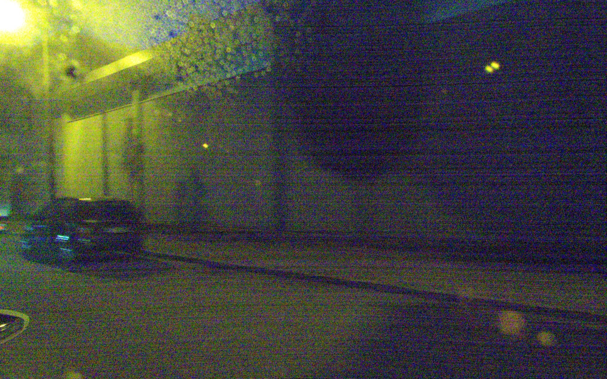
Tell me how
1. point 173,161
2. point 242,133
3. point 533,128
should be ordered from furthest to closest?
point 173,161 > point 242,133 > point 533,128

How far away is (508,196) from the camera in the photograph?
770 centimetres

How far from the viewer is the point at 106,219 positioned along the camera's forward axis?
7174 millimetres

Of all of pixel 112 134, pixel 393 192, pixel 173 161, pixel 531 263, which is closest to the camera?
pixel 531 263

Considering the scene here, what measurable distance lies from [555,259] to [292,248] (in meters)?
5.91

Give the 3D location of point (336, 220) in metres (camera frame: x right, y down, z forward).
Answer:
(1.06, 0.79, 10.11)

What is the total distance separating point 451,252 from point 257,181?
7.13 meters

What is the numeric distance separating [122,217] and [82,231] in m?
0.81

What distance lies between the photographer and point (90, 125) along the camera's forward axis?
18.2m

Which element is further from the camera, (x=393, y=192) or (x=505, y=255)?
(x=393, y=192)

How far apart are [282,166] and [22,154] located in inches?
944

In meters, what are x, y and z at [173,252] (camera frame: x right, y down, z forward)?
(-3.46, 1.46, 8.25)

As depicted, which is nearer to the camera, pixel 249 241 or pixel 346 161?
pixel 346 161

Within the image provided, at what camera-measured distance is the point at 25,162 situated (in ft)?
76.1

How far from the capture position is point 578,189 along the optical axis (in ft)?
22.6

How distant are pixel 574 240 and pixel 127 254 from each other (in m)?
11.0

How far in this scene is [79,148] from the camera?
745 inches

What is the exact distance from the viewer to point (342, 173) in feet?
26.7

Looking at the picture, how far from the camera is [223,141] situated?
500 inches

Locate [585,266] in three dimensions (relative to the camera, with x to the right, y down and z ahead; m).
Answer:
(5.25, 1.28, 5.79)

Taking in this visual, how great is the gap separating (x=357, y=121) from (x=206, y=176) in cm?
823

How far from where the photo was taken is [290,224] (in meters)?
11.0

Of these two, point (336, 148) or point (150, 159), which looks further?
point (150, 159)
